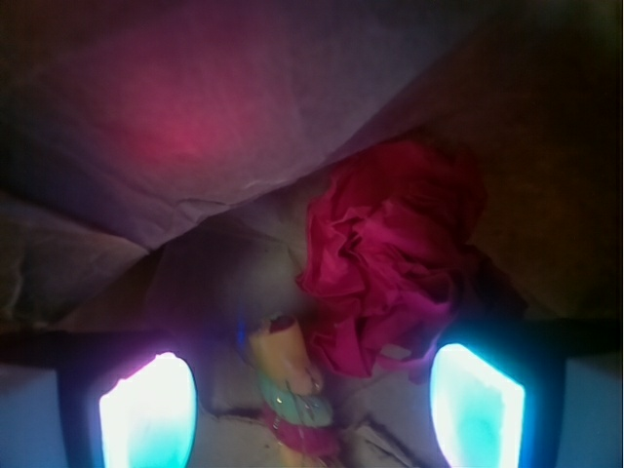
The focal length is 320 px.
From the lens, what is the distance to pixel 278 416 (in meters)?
0.085

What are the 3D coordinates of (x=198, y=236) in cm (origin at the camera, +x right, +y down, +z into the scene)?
(-3.5, -0.1, 11.3)

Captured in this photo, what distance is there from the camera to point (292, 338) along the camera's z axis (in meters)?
0.081

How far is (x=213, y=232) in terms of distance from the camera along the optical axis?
113mm

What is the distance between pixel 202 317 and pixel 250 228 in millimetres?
34

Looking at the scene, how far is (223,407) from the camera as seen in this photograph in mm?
105

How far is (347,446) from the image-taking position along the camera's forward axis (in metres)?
0.101

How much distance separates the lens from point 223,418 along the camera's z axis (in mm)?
107

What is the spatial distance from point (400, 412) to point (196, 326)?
0.240 ft

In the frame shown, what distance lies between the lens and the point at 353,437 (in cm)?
10.1

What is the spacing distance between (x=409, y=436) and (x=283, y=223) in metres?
0.080

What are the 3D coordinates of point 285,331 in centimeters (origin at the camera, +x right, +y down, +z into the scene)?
(-0.3, 2.3, 8.0)

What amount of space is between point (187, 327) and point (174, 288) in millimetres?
14

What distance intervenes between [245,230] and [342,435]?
0.245 ft

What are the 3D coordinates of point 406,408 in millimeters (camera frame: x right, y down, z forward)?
(36, 55, 102)

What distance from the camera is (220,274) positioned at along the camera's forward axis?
111 millimetres

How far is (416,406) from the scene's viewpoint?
0.101 m
